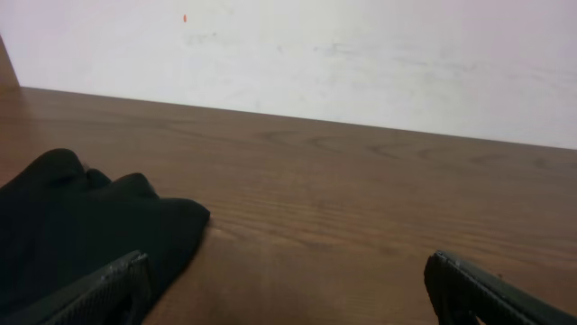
quick q: the point at (x=28, y=291) under 30 centimeters from the cam? True or false?
True.

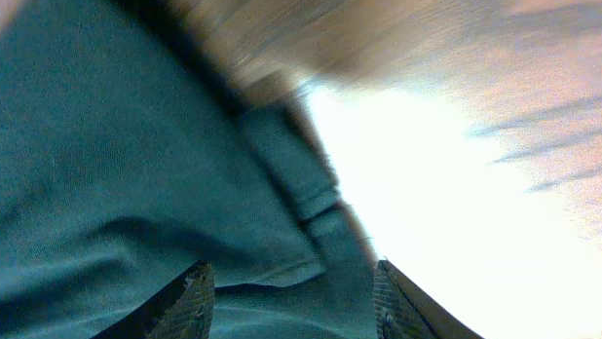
quick q: the point at (x=125, y=78) under 20 centimeters from the cam? True or false?
True.

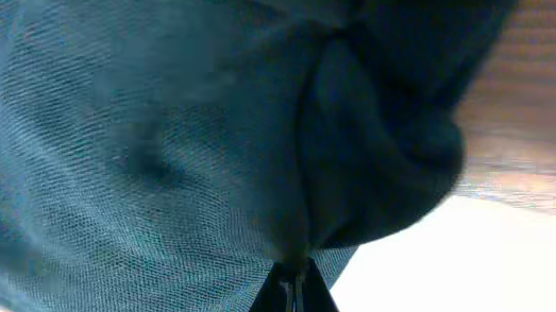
quick q: the point at (x=88, y=182) under 5 centimeters from the cam? True or false?
False.

